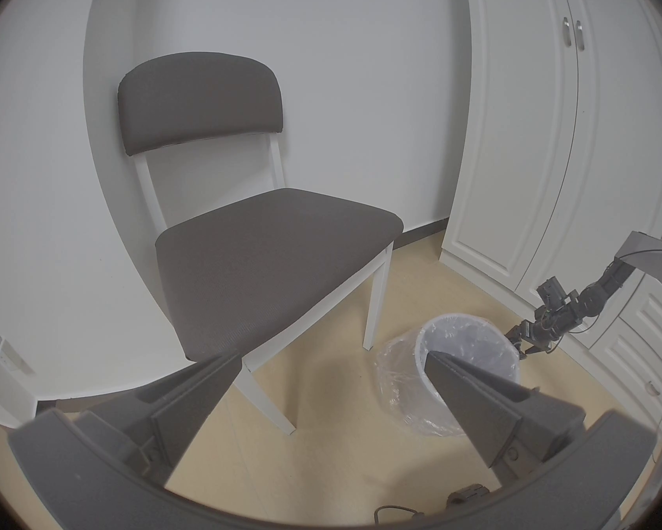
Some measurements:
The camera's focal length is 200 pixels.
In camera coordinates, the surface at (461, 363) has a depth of 69 millimeters.
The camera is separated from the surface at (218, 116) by 339 millimeters.
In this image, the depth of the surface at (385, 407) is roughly 462 millimeters.
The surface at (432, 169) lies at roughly 924 millimeters from the camera.
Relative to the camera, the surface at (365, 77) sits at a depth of 524 millimeters.
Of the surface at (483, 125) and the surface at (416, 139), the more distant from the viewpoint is the surface at (416, 139).
